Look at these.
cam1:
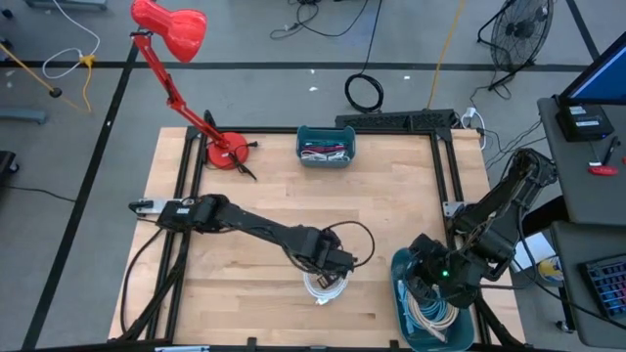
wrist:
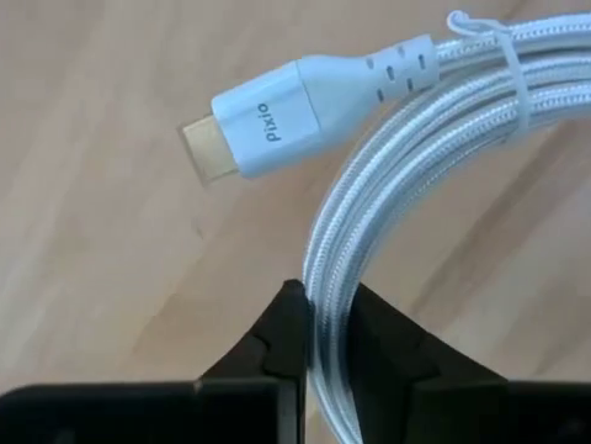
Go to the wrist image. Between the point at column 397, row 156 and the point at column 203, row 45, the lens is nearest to the point at column 397, row 156.
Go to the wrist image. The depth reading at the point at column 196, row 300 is 7.7 inches.
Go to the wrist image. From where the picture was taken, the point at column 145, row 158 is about 7.2 inches away.
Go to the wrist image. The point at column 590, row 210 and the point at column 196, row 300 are 7.3 inches apart.
